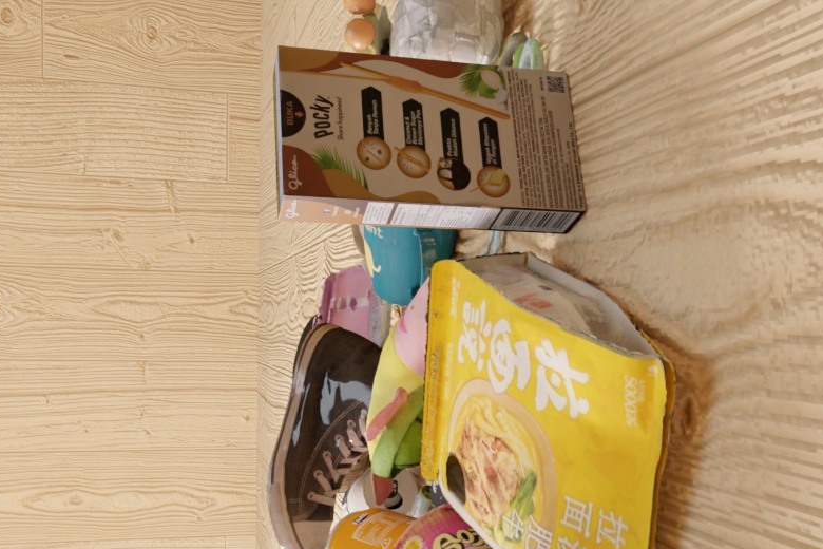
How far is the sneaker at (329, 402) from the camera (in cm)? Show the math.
Edge pixels: (341, 326), (320, 495)
True size parallel to the image plane ≈ 20.7 cm
Size in pixels = sqrt((341 - 320)^2 + (495 - 326)^2) = 170 px
Focal length ≈ 970 px
Depth = focal length * true size / size in pixels = 970 * 20.7 / 170 = 118.1 cm
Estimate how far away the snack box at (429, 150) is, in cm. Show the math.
Edge pixels: (275, 133), (579, 150)
True size parallel to the image plane ≈ 18.9 cm
Size in pixels = sqrt((579 - 275)^2 + (150 - 133)^2) = 304 px
Depth = focal length * true size / size in pixels = 970 * 18.9 / 304 = 60.3 cm
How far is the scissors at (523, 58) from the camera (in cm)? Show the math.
Edge pixels: (520, 31), (503, 251)
True size parallel to the image plane ≈ 16.5 cm
Size in pixels = sqrt((520 - 503)^2 + (251 - 31)^2) = 221 px
Depth = focal length * true size / size in pixels = 970 * 16.5 / 221 = 72.4 cm
